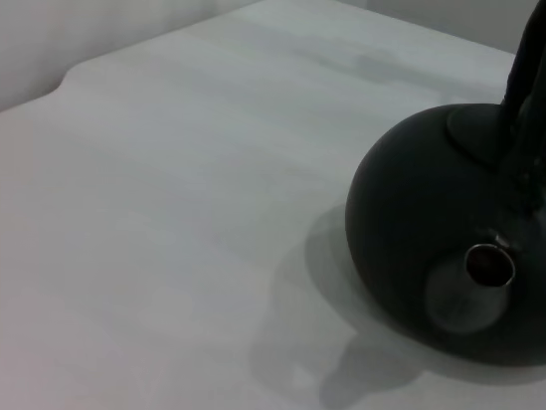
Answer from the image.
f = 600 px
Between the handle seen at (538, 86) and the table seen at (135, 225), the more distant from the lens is the table.
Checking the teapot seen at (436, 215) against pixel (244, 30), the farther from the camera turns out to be pixel (244, 30).
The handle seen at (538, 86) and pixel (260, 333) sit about 149 millimetres from each other.
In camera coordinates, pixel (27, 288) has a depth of 269 millimetres.
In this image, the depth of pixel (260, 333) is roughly 268 millimetres.
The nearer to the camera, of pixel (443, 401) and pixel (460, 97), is pixel (443, 401).
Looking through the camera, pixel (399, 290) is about 255 millimetres away.
